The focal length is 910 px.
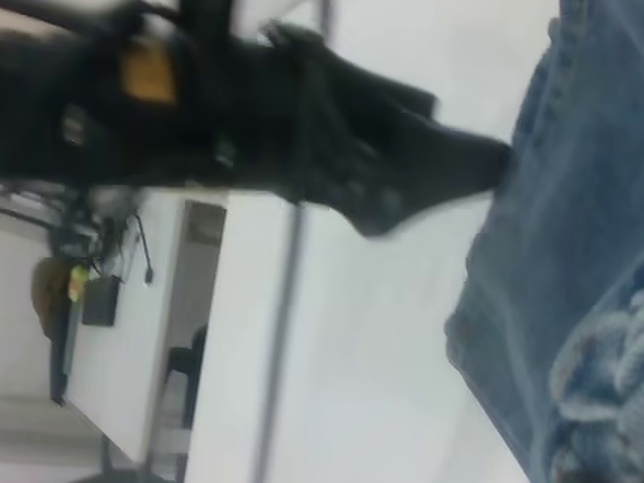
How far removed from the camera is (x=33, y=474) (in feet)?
10.218

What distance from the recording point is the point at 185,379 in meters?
1.938

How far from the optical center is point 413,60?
2.194 feet

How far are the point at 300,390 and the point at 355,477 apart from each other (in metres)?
0.132

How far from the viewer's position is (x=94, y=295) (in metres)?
2.531

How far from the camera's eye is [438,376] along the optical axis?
0.558 meters

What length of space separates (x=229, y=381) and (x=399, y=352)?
1.168 ft

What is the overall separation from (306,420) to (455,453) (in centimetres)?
22.0

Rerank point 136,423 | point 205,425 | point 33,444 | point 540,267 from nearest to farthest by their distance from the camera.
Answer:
point 540,267 < point 205,425 < point 136,423 < point 33,444

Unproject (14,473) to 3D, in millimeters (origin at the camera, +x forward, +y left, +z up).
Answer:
(3100, 1057, -797)

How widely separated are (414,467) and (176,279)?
4.446 feet

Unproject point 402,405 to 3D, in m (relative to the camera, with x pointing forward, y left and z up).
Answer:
(0.592, -0.052, -0.107)

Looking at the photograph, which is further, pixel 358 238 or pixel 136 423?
pixel 136 423

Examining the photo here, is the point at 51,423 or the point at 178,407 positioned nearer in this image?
the point at 178,407

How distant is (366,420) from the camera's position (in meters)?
0.633

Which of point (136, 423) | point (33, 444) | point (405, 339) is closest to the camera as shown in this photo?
point (405, 339)

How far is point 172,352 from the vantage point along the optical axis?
1.905m

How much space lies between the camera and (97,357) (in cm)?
243.3

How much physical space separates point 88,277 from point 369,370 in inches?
83.75

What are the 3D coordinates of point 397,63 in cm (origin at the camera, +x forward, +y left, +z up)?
(68.8, -5.6, 13.1)

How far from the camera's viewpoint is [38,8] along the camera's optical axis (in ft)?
3.285

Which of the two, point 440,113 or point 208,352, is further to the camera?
point 208,352

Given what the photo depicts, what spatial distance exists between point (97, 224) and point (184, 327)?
0.818 meters
